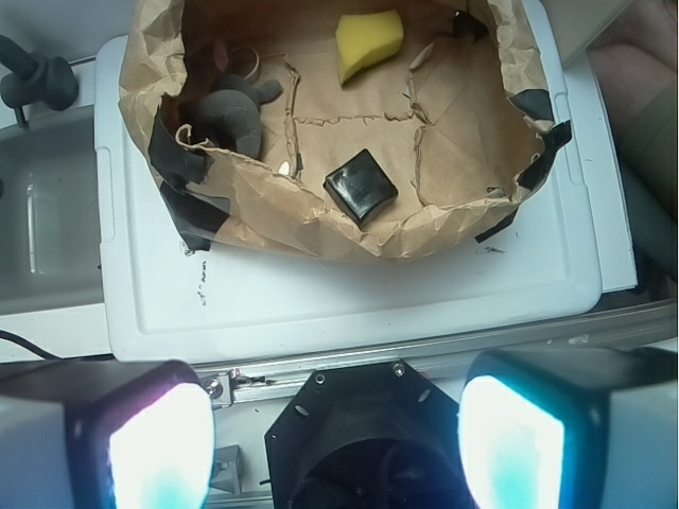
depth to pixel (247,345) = 0.28 metres
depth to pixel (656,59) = 0.40 metres
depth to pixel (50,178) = 0.30 metres
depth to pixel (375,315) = 0.28 metres
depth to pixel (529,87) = 0.18 metres
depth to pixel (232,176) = 0.17 metres
